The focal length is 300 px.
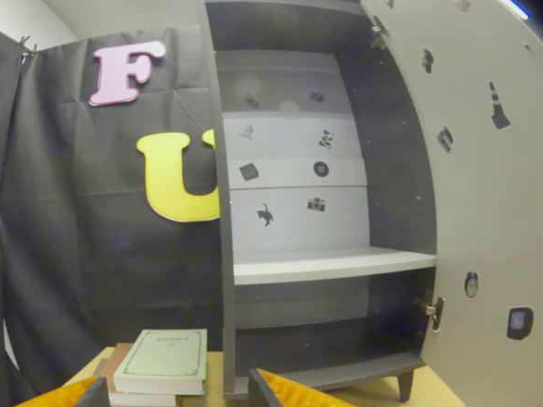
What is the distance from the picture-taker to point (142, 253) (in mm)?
801

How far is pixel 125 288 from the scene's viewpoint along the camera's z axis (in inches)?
30.60

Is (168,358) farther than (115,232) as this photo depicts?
No

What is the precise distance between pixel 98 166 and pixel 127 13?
7.103 feet

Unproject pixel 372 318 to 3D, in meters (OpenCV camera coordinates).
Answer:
(0.263, 0.296, 0.637)

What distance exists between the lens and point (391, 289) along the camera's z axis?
587mm

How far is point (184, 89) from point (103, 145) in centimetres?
35.7

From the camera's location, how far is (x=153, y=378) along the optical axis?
406mm

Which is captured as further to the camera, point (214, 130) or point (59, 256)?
point (59, 256)

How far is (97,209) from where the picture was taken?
78.8 centimetres

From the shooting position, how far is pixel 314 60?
78.7 centimetres

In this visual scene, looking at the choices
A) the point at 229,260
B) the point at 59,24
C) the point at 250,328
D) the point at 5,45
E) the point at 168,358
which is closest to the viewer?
the point at 229,260

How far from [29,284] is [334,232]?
3.157ft

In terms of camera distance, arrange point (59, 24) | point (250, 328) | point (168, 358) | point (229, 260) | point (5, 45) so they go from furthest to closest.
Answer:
1. point (59, 24)
2. point (5, 45)
3. point (250, 328)
4. point (168, 358)
5. point (229, 260)

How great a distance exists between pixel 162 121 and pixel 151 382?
855mm

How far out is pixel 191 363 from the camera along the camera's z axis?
0.481m

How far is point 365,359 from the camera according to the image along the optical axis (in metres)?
0.442

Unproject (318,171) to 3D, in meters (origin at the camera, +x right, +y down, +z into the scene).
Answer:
(0.119, -0.091, 0.727)

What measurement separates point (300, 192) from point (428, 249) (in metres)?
0.341

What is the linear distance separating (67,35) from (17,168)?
6.726 ft

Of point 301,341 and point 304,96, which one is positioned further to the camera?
point 304,96

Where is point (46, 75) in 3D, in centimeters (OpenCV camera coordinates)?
(-83.6, -64.0, 83.2)

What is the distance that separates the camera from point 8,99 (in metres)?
0.747
